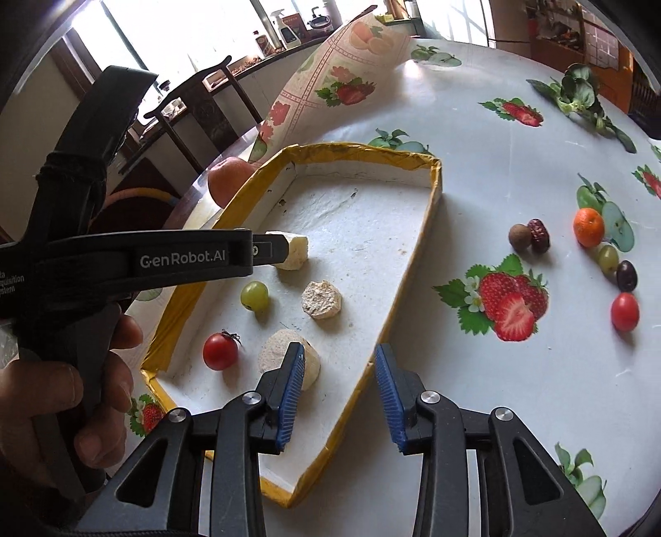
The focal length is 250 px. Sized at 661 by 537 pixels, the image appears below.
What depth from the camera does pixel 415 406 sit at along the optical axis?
0.075 m

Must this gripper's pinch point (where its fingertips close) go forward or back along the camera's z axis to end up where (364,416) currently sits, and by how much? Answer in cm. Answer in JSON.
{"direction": "forward", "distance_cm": 2.2}

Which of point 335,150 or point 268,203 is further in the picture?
point 268,203

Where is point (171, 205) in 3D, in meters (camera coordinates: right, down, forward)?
(-0.819, -0.389, 1.017)

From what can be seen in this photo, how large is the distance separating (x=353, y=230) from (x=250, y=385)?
0.533 ft

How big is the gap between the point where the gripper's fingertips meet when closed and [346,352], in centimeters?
4.9

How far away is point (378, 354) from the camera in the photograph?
0.113 meters

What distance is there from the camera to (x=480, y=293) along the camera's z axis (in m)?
0.169

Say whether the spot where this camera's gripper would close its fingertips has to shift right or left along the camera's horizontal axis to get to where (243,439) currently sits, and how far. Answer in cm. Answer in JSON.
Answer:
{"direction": "left", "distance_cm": 2.7}

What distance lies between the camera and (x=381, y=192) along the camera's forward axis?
9.53 inches

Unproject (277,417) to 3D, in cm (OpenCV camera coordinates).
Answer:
(-1.9, 4.3, 7.3)

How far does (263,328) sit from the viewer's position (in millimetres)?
209

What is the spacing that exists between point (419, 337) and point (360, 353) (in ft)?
0.140

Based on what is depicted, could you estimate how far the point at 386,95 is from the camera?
29.1cm

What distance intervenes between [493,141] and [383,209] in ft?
0.521

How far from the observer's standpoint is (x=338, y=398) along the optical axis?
0.161 m

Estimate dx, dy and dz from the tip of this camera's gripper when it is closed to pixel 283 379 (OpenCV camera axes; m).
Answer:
(-0.022, 0.000, -0.039)

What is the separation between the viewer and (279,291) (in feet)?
0.731

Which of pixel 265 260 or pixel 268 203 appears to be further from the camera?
pixel 268 203

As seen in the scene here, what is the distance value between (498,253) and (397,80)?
313mm

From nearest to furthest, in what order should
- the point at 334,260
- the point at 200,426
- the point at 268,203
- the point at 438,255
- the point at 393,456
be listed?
the point at 200,426 → the point at 393,456 → the point at 438,255 → the point at 334,260 → the point at 268,203

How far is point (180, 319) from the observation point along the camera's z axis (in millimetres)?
212

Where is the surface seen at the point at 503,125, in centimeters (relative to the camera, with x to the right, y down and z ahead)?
(19.9, -19.0, 21.1)

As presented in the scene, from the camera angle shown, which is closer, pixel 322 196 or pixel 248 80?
pixel 322 196

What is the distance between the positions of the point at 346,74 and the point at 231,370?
44.8 cm

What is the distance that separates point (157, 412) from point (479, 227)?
38.1cm

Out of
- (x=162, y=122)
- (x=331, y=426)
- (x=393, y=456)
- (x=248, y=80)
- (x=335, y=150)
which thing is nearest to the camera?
(x=393, y=456)
